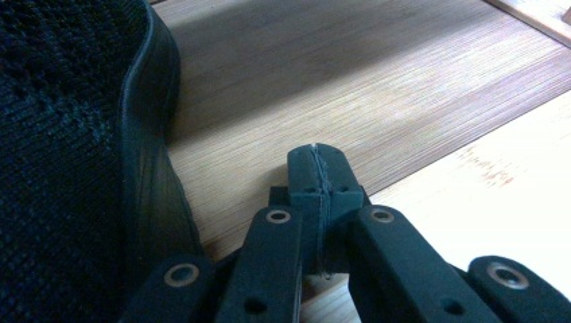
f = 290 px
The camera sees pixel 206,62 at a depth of 16.3 centimetres.
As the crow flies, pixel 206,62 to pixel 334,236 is 12.7 centimetres.
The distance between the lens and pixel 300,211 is 7.2 centimetres.
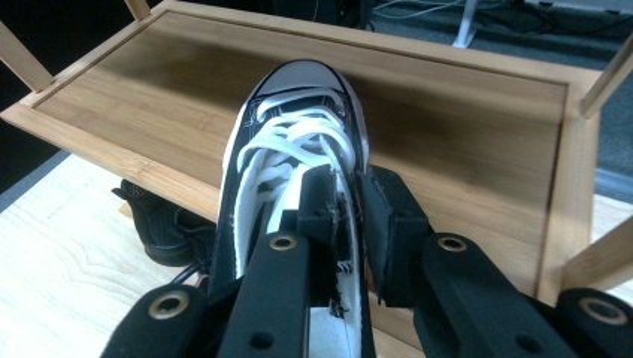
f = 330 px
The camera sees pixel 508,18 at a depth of 156.1 centimetres.
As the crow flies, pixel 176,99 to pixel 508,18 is 179.7 centimetres.
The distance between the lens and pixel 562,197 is 18.7 centimetres.
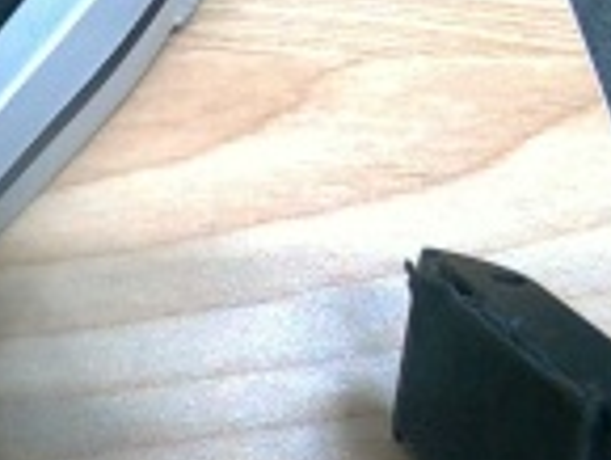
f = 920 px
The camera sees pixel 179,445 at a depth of 10.7 centimetres.
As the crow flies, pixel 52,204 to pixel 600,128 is 8.0 centimetres.
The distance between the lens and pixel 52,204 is 12.1 centimetres.
